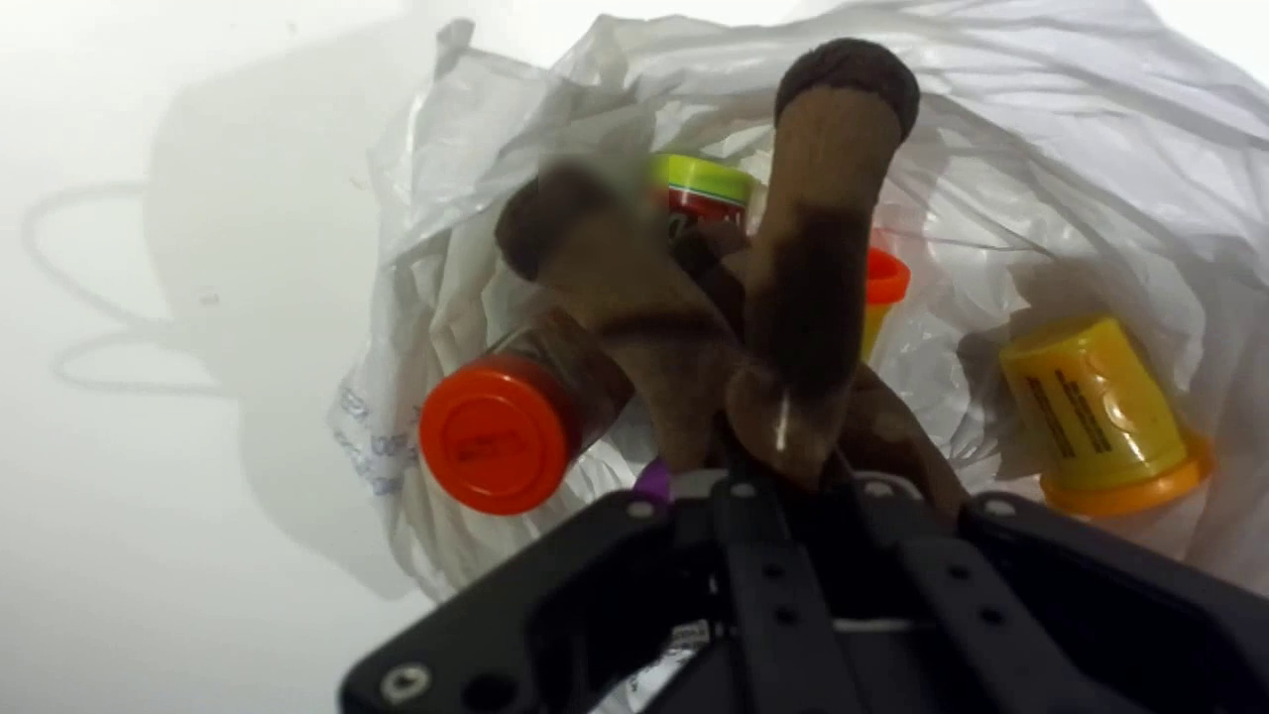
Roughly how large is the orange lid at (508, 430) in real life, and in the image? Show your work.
Physical size: about 4.3 cm
Edge pixels: (435, 476), (567, 394)
Apparent size = sqrt((567 - 435)^2 + (476 - 394)^2) = 155 px
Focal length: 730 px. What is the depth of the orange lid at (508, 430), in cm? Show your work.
Depth = focal length * physical size / apparent size = 730 * 4.3 / 155 = 20.3 cm
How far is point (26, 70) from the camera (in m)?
0.318
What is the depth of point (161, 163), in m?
0.316
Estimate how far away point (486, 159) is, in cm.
18.4
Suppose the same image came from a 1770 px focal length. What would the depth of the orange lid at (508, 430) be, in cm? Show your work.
Depth = focal length * physical size / apparent size = 1770 * 4.3 / 155 = 49.1 cm
